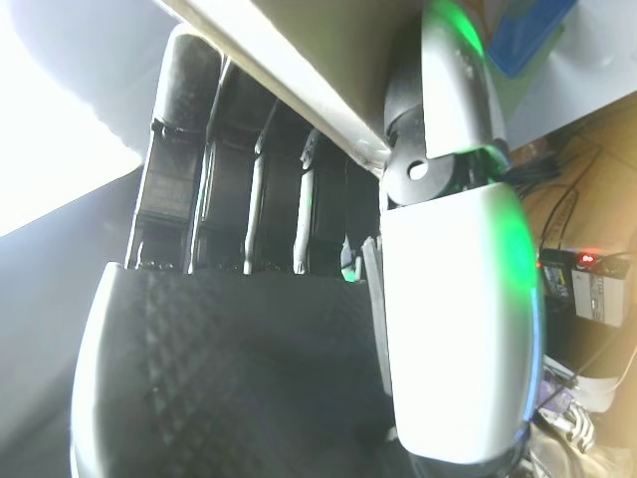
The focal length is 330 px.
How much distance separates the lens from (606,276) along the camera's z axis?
2.165 feet

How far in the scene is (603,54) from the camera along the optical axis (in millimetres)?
406

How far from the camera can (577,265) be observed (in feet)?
2.303

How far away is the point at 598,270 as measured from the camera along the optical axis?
67.1 centimetres

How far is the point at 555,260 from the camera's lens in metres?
0.739

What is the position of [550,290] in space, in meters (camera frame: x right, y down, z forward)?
(0.547, 0.069, 0.804)

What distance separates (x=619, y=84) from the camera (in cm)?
41.1

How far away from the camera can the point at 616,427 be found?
960 millimetres

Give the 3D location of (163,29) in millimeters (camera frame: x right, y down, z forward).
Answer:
(-152, -215, 298)

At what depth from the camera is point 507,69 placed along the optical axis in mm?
356

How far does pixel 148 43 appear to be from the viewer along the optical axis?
0.300 m

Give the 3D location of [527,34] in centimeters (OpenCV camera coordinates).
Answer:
(23.2, -26.6, 37.5)
